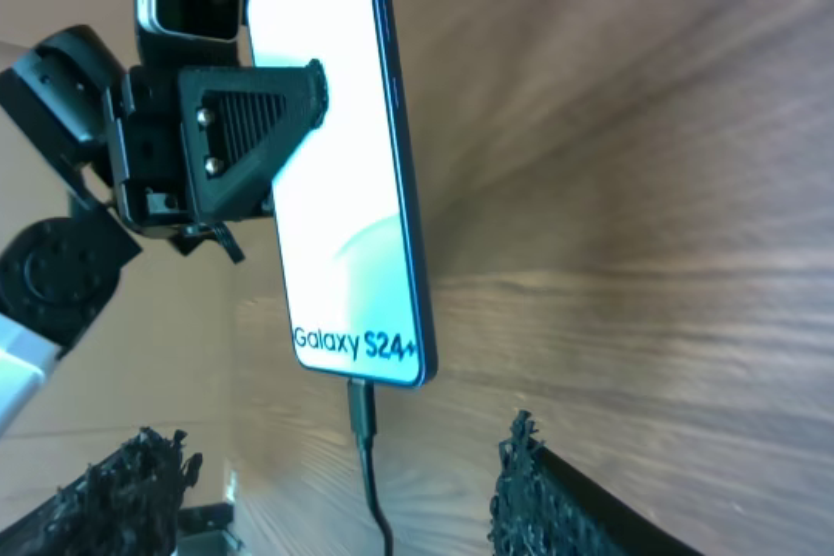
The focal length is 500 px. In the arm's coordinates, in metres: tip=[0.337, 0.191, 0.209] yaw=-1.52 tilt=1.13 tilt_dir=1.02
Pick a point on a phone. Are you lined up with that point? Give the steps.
Phone: pixel (345, 183)
Going straight down, the gripper lands at: (821, 392)
Gap right in the image ≈ -0.062 m
Gap up in the image ≈ 0.075 m
Image right, in the arm's axes = (cos(yaw), sin(yaw)) = (cos(-1.52), sin(-1.52)) = (0.051, -0.999)
Image up, in the arm's axes = (-sin(yaw), cos(yaw)) = (0.999, 0.051)
Move = gap right × image right + gap up × image up = -0.062 × (0.051, -0.999) + 0.075 × (0.999, 0.051) = (0.072, 0.066) m
Target = tip + move = (0.337, 0.191) + (0.072, 0.066) = (0.409, 0.257) m
Distance to move = √(0.072² + 0.066²) = 0.098 m
Lined up (within 0.02 m)? 0.098 ≥ 0.02, so no
